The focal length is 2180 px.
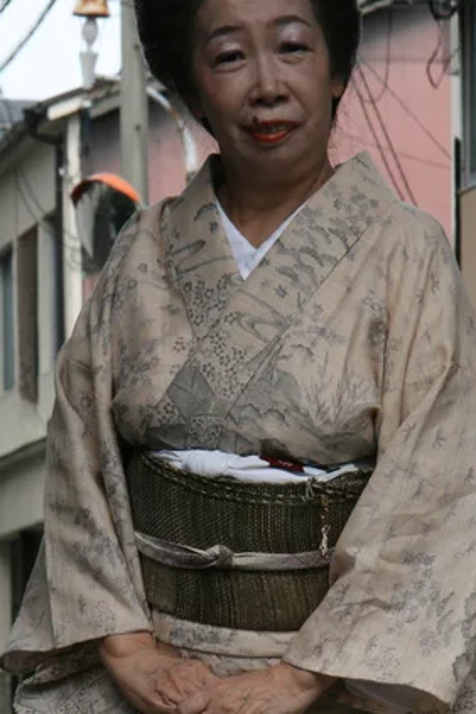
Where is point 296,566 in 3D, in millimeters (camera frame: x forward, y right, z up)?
(3684, 98, -353)

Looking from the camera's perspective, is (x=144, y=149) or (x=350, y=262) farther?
(x=144, y=149)

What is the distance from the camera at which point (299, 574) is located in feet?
12.1

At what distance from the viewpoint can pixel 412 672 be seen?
139 inches

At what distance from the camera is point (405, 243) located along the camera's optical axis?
3.81m

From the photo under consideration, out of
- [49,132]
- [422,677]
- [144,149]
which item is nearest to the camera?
[422,677]

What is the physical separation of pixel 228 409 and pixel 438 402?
352 millimetres

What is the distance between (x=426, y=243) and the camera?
3821 millimetres

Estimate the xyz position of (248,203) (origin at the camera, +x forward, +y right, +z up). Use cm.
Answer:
(398, 2, 28)

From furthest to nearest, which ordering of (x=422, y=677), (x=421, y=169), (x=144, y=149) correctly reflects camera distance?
(x=421, y=169) > (x=144, y=149) > (x=422, y=677)

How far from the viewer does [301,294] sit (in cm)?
376

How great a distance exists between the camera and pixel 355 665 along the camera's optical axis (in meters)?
3.54

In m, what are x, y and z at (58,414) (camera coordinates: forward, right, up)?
(3.97, -0.33, -0.10)

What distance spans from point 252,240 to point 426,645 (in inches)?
32.8

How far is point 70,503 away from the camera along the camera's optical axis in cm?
387

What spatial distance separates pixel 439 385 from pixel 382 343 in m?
0.13

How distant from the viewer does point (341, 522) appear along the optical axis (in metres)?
3.70

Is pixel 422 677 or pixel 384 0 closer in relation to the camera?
pixel 422 677

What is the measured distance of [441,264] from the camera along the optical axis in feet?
12.5

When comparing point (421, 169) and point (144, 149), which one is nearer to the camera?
point (144, 149)

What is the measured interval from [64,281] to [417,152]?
5.98 meters

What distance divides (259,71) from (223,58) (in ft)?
0.28

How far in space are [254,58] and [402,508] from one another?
0.85 meters
